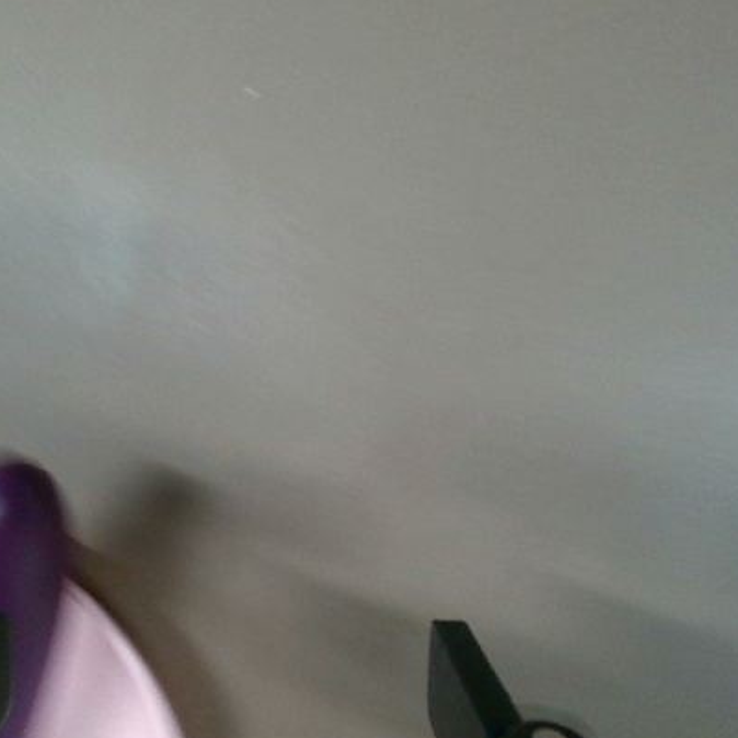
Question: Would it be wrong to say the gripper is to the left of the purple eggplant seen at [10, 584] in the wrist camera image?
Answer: yes

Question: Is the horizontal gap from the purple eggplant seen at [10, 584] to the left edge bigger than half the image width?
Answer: no

